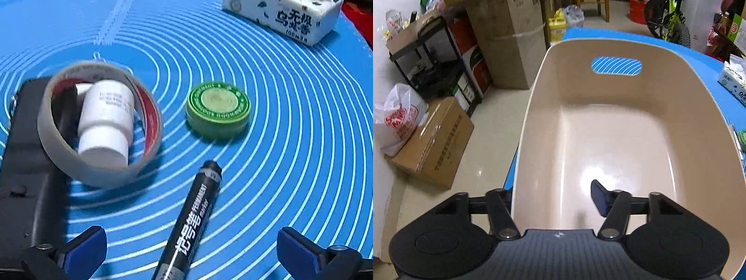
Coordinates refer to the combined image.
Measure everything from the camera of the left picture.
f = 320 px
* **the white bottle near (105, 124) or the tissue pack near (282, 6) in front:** white bottle
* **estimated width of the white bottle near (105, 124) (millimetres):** 35
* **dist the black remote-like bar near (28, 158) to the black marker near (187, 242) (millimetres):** 110
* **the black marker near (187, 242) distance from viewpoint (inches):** 6.5
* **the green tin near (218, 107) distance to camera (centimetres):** 22.9
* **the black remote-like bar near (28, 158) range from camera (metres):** 0.176
